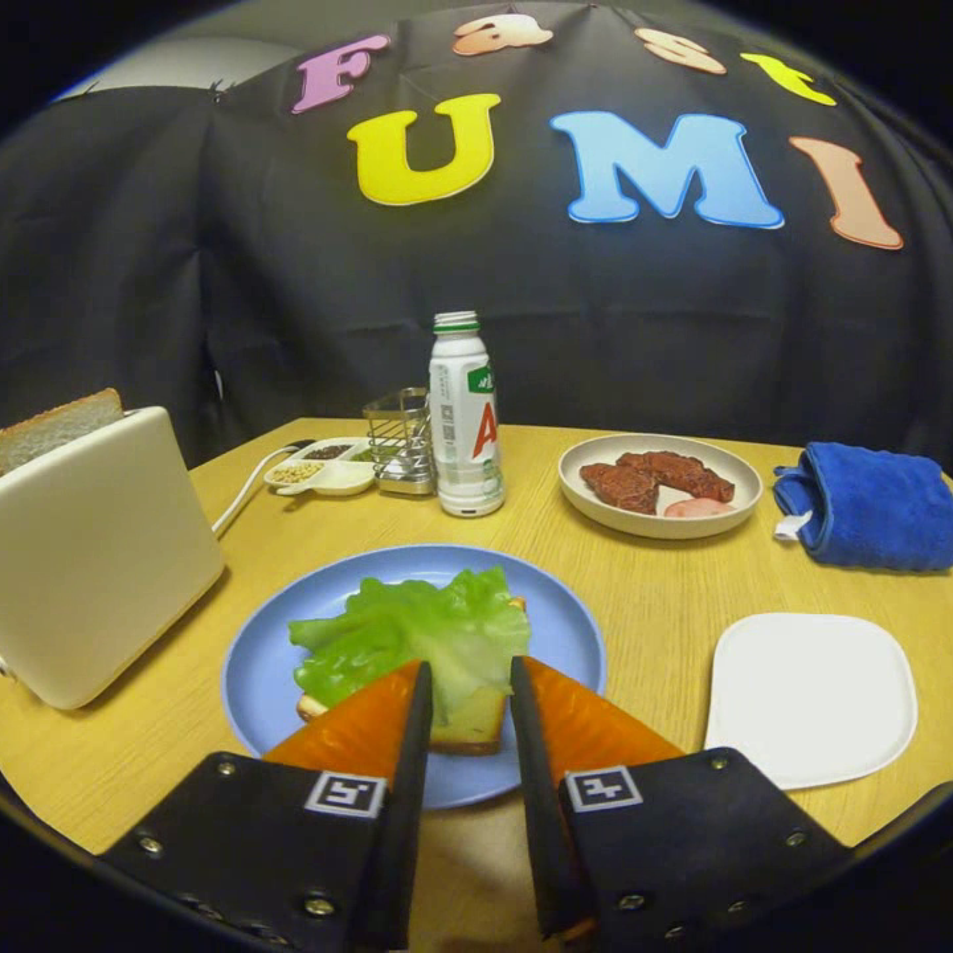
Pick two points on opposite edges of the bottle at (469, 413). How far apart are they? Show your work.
Actual span ~ 5.9 cm
Endpoints: (429, 417), (495, 412)
Span in pixels = sqrt((495 - 429)**2 + (417 - 412)**2) = 66 px
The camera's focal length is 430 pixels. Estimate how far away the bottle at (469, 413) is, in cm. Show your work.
Depth = focal length * actual span / span in pixels = 430 * 5.9 / 66 = 38.4 cm
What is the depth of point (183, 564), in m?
0.272
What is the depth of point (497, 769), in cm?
14.9
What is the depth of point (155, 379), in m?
0.780
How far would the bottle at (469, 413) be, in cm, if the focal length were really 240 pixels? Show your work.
Depth = focal length * actual span / span in pixels = 240 * 5.9 / 66 = 21.5 cm
